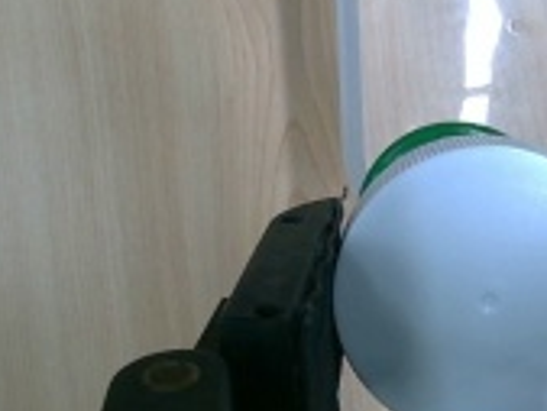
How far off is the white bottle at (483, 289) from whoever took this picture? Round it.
Roughly 0.08 m from the viewpoint.
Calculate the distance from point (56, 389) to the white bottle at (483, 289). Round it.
0.26 m
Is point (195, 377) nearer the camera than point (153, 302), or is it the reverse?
Going with point (195, 377).
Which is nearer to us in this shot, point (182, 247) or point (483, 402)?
Point (483, 402) is in front.
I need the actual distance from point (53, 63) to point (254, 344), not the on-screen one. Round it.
roughly 0.25 m
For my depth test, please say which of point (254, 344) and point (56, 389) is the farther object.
Point (56, 389) is further away.
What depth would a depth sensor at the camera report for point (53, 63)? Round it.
Roughly 0.30 m from the viewpoint.
